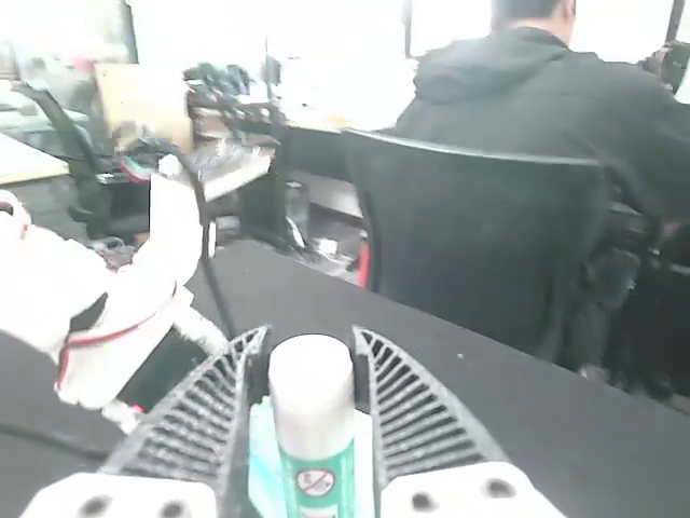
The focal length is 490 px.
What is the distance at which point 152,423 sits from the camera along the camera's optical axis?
90mm

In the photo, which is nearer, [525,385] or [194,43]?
[525,385]

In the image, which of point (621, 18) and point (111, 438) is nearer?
point (111, 438)

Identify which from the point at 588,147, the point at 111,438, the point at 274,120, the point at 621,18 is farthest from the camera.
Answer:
the point at 274,120

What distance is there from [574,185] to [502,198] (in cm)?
8.9

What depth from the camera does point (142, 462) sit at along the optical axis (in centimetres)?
8.2

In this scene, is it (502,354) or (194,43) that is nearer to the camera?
(502,354)

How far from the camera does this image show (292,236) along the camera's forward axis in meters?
1.821

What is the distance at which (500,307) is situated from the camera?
0.734m

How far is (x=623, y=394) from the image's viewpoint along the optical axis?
1.524ft

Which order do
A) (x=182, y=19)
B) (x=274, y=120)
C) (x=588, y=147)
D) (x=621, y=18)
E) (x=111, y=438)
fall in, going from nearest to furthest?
(x=111, y=438) < (x=588, y=147) < (x=621, y=18) < (x=274, y=120) < (x=182, y=19)

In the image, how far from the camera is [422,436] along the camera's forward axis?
0.088m

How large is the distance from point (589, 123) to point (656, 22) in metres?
0.895

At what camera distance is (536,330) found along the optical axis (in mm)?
718

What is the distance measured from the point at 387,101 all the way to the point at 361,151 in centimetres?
107.6

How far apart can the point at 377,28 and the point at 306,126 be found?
0.433m

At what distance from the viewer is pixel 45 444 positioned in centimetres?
41.6

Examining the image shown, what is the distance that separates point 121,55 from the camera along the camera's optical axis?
226.6cm

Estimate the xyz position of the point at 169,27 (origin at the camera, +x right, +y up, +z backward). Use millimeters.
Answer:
(-751, 999, -2182)

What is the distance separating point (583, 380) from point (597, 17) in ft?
3.992

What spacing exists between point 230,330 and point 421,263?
346 millimetres

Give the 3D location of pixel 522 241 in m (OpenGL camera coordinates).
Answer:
(0.253, 0.016, -0.677)

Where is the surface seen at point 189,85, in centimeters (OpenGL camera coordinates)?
(-51.2, 57.1, -168.0)
